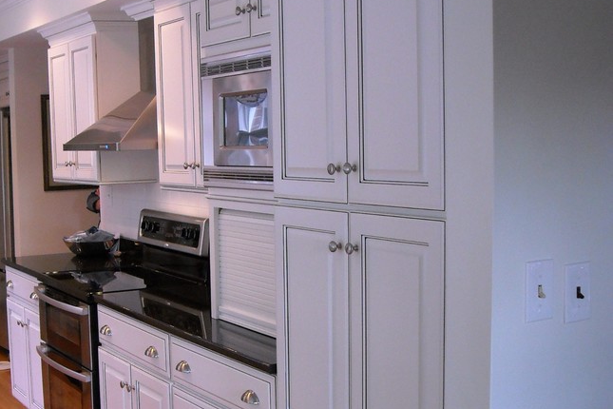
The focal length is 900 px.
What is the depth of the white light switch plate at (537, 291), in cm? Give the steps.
Endpoints: (538, 260), (538, 321)
True span ≈ 13.7 cm
Span in the image = 321 − 260 = 61 px
Distance from the camera = focal length × true span / span in the image = 900 × 13.7 / 61 = 202.1 cm
